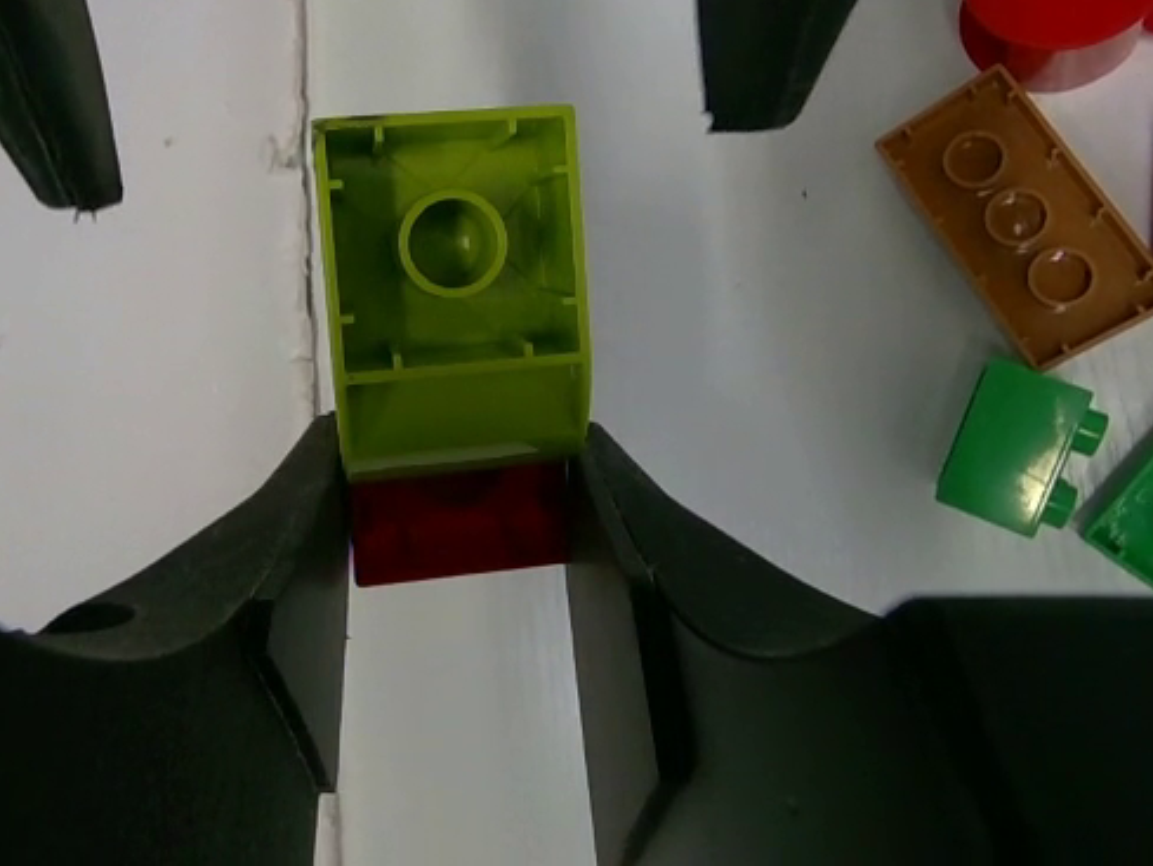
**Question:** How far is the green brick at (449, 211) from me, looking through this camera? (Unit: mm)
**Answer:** I'd say 117 millimetres.

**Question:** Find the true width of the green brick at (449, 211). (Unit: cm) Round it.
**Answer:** I'd put it at 3 centimetres.

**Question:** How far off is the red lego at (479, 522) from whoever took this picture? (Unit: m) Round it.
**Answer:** The red lego at (479, 522) sits about 0.13 metres away.

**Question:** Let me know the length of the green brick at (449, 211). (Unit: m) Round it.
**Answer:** Around 0.05 metres long.

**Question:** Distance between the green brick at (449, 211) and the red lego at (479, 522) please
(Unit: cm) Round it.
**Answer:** Roughly 5 centimetres.

